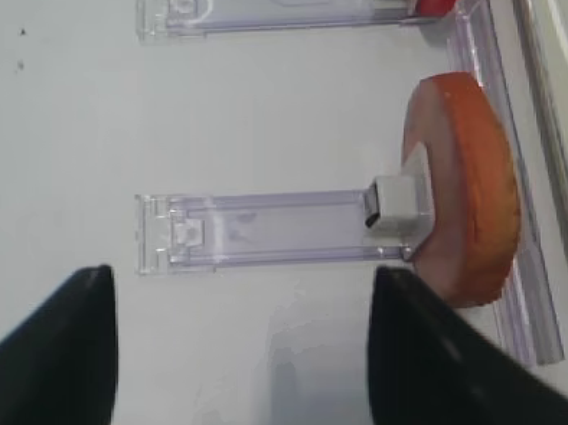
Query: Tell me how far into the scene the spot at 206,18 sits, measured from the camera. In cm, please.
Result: 37.2 cm
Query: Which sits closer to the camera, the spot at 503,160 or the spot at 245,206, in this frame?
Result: the spot at 503,160
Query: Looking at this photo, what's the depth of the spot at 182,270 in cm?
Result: 33.5 cm
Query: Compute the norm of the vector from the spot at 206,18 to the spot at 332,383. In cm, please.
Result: 19.6 cm
